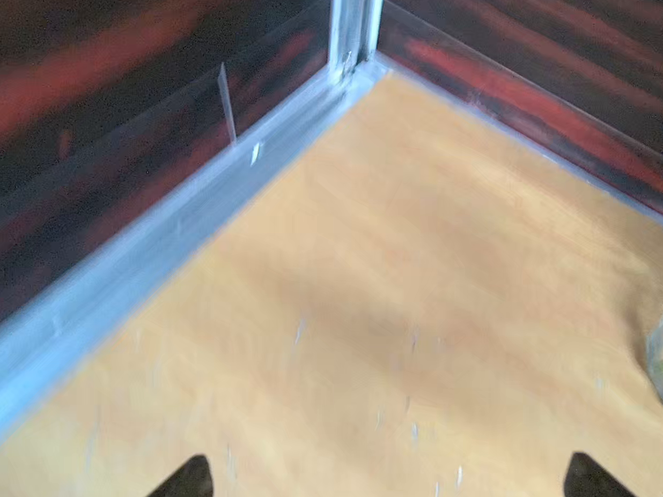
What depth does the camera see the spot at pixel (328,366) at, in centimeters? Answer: about 24.9 centimeters
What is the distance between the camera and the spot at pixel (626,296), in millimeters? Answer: about 290 millimeters
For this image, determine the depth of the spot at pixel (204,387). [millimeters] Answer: about 239 millimeters
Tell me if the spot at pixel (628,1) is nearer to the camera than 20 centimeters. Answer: nope
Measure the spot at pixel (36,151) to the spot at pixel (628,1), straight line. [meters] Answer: about 0.448 meters
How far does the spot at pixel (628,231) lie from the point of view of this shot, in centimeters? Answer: about 32.6 centimeters
